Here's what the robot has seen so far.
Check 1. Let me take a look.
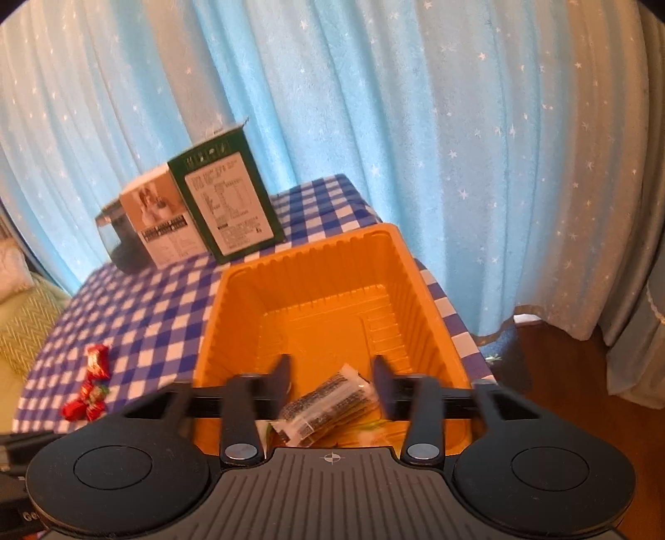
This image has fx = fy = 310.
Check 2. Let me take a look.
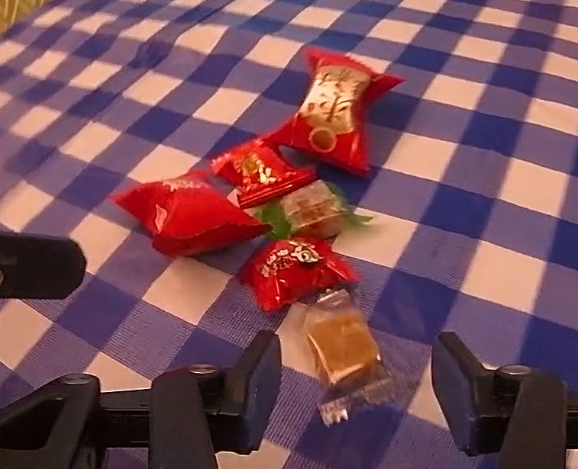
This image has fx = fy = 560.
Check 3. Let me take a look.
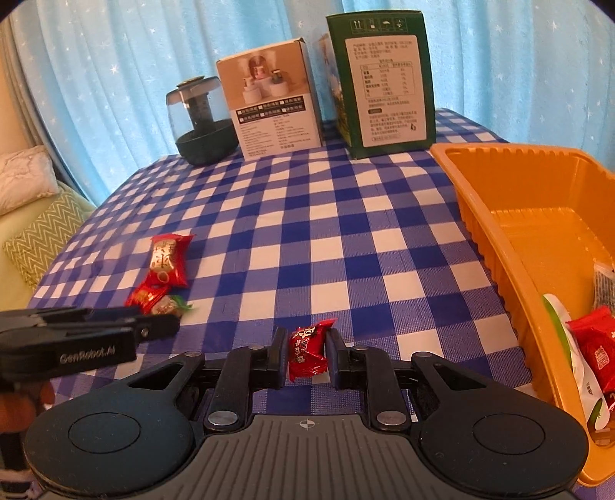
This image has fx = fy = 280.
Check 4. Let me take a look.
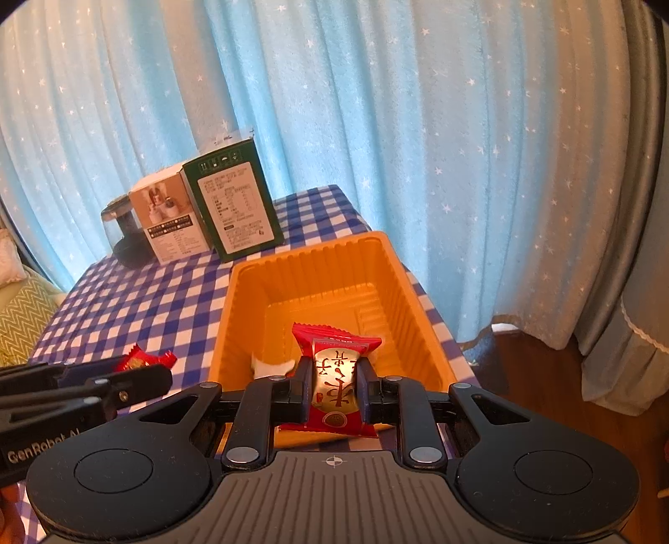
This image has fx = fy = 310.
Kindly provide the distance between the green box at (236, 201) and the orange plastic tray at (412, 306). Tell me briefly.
Estimated: 35.7 centimetres.
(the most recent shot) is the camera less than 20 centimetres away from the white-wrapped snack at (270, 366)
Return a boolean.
False
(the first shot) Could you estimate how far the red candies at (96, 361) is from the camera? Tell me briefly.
The depth is 36.5 centimetres.
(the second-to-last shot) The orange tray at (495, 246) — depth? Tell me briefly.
Somewhere near 13.0 centimetres.
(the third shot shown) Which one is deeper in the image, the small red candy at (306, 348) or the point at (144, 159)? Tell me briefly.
Farther: the point at (144, 159)
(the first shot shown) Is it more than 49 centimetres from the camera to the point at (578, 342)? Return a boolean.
True
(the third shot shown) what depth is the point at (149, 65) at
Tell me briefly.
62.0 centimetres, roughly.
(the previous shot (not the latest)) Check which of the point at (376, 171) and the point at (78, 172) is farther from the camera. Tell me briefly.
The point at (78, 172), it's more distant.
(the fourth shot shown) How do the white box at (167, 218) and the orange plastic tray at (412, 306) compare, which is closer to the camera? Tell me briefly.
The orange plastic tray is nearer the lens.
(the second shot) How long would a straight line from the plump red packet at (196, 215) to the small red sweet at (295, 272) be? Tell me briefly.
Roughly 4.6 centimetres.
